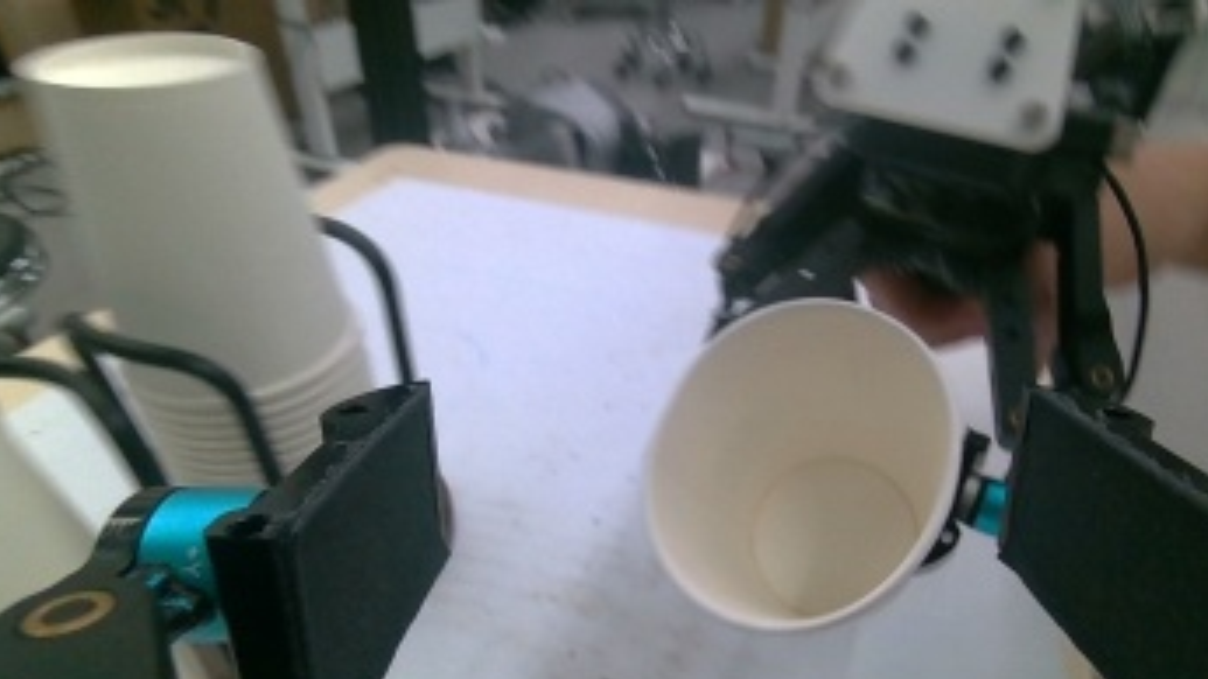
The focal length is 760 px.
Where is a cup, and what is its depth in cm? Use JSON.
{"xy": [800, 470], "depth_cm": 19.5}
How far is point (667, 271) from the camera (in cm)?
52.8
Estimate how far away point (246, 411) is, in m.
0.218
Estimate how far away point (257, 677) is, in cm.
6.9
